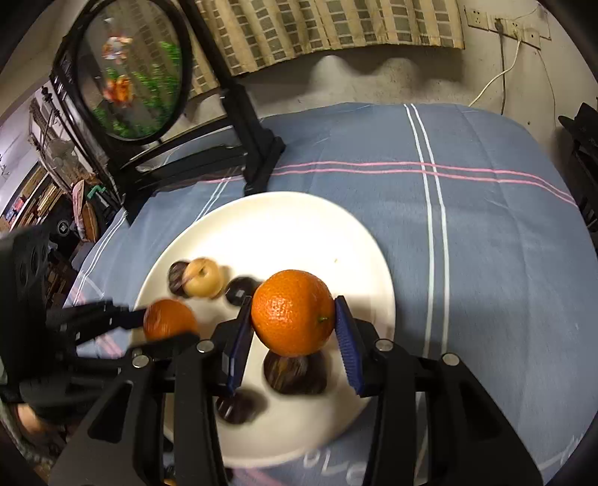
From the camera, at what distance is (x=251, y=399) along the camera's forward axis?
0.136m

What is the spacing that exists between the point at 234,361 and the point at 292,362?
0.073 m

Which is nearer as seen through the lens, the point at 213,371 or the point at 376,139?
the point at 213,371

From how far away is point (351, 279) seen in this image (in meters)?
0.178

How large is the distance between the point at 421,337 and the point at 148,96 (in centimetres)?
44.3

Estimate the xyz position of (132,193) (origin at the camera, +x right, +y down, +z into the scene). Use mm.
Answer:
(-372, -116, 417)

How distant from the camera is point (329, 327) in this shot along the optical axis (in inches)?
4.07

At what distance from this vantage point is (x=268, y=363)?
0.142 meters

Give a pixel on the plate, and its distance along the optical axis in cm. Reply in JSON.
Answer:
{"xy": [283, 224], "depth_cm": 23.3}

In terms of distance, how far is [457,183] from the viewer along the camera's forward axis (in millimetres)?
188

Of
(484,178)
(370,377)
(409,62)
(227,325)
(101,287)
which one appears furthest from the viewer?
(409,62)

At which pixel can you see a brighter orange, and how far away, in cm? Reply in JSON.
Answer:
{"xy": [293, 312], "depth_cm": 9.5}

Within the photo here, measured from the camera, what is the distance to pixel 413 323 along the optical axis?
142 millimetres

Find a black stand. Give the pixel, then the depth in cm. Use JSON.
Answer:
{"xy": [243, 122], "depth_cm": 26.4}

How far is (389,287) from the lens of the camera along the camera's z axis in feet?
0.465

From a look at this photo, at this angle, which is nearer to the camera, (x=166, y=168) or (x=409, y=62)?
(x=166, y=168)

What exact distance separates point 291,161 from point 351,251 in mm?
192

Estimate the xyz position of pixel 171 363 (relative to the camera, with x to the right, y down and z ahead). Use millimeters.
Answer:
(-48, 45, 70)

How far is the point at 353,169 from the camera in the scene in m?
0.255

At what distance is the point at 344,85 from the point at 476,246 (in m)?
0.834
